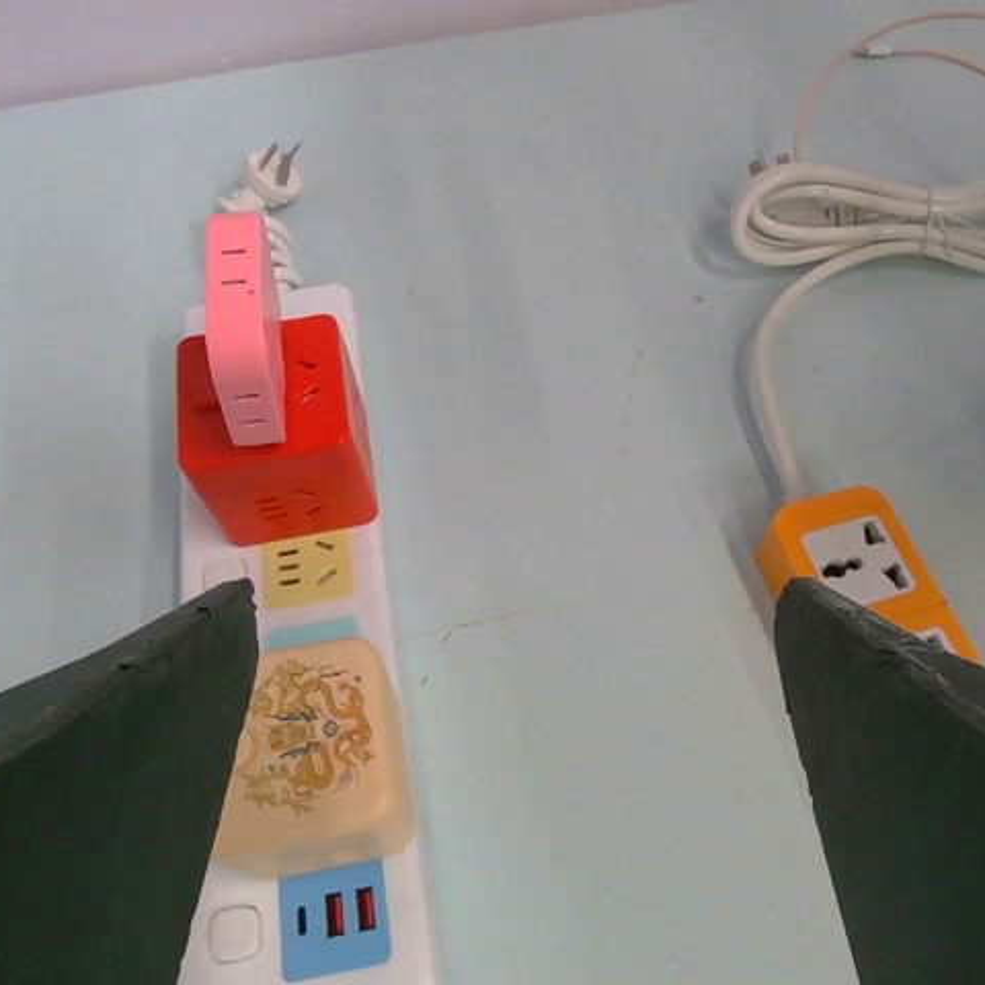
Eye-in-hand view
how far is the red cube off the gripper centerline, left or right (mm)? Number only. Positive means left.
+84
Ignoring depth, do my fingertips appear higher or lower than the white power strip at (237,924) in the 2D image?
higher
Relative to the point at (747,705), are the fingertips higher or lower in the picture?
higher
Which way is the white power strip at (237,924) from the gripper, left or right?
left
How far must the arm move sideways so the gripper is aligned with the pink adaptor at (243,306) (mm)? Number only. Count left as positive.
+79
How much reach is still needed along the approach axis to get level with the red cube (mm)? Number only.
123
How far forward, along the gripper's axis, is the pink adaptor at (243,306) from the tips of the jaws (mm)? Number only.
125
